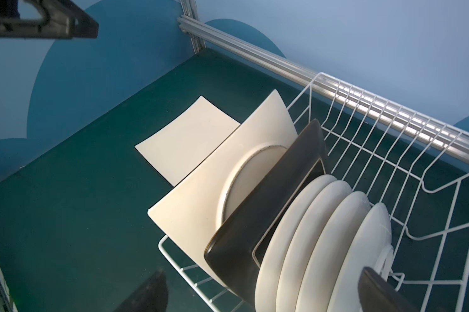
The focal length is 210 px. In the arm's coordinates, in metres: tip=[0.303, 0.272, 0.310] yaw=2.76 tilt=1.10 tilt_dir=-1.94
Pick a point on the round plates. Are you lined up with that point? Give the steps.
Round plates: pixel (314, 247)
Spot straight below the gripper: (262, 304)
Offset right in the image ≈ 0.056 m
Offset up in the image ≈ 0.044 m
Image right, in the arm's axes = (cos(yaw), sin(yaw)) = (cos(2.76), sin(2.76)) = (-0.928, 0.372)
Image up, in the arm's axes = (-sin(yaw), cos(yaw)) = (-0.372, -0.928)
Move = offset right × image right + offset up × image up = 0.056 × (-0.928, 0.372) + 0.044 × (-0.372, -0.928) = (-0.068, -0.020) m
New position = tip + move = (0.303, 0.272) + (-0.068, -0.020) = (0.235, 0.252) m
Length of the move = √((-0.068)² + (-0.020)²) = 0.071 m
Lined up (within 0.02 m)? 0.071 ≥ 0.02, so no
